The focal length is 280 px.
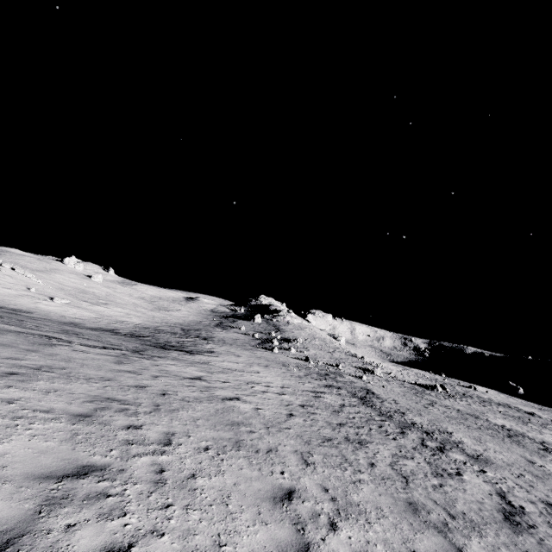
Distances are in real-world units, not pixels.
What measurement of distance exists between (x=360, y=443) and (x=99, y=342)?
16803 millimetres

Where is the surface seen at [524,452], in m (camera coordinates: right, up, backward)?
(18.00, -12.76, -19.97)

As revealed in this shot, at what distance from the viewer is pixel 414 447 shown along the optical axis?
14.1 meters

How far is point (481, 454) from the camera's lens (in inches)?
642

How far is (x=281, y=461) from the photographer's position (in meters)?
7.84

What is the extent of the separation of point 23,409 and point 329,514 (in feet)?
23.5

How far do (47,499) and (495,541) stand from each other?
33.4 ft

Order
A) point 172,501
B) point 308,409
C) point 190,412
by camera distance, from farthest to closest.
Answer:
point 308,409 > point 190,412 > point 172,501

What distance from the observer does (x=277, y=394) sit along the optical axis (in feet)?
57.6

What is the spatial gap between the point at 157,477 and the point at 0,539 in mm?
2489

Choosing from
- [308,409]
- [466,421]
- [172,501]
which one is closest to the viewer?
[172,501]

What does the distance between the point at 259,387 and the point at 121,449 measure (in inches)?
509

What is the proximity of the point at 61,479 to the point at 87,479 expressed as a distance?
1.22ft

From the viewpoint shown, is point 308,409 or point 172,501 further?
point 308,409

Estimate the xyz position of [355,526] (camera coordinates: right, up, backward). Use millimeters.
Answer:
(1682, -5284, -5820)

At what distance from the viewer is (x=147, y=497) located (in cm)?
467

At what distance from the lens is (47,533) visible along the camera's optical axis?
11.2 ft

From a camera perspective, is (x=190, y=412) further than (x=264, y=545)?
Yes

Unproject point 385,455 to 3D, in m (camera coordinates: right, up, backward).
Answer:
(4.58, -7.49, -11.49)

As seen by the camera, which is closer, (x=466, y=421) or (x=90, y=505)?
(x=90, y=505)

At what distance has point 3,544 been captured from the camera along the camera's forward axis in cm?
311

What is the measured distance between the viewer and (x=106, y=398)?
848 centimetres

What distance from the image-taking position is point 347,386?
30.8 meters
